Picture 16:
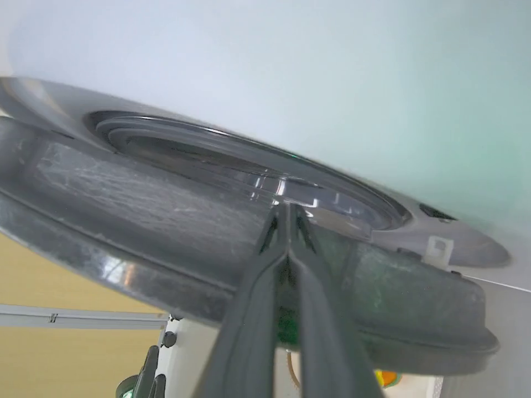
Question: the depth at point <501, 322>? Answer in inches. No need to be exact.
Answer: approximately 18 inches

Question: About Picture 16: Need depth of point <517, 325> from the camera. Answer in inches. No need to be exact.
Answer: approximately 17 inches

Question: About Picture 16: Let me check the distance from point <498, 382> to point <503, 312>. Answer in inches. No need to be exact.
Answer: approximately 5 inches

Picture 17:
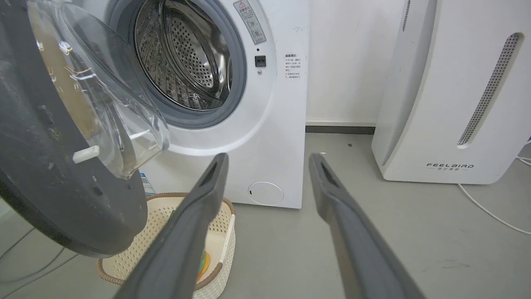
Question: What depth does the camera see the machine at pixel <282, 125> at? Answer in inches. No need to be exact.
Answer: approximately 19 inches

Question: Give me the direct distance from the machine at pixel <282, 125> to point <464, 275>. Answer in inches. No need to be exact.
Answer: approximately 23 inches

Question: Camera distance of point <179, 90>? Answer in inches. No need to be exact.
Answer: approximately 29 inches

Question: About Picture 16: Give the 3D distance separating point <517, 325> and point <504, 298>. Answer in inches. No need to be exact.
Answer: approximately 2 inches

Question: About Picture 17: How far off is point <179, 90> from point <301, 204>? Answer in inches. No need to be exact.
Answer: approximately 23 inches

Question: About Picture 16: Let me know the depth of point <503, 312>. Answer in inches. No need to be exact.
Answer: approximately 18 inches

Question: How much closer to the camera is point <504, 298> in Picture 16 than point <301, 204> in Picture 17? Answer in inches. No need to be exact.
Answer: 9 inches

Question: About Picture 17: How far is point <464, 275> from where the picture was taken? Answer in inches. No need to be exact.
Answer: approximately 19 inches

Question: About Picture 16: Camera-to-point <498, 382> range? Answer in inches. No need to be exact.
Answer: approximately 17 inches

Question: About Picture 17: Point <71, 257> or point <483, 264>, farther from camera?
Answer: point <71, 257>

